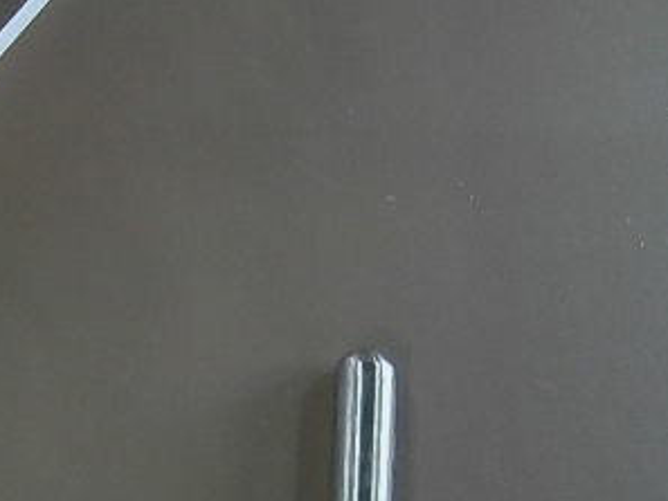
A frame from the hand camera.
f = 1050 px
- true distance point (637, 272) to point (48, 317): 25.3 cm
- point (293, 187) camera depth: 45.2 cm
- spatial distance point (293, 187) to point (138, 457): 13.2 cm
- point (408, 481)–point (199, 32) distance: 21.2 cm
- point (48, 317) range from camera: 41.2 cm
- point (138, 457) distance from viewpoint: 40.4 cm
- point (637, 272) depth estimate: 47.4 cm
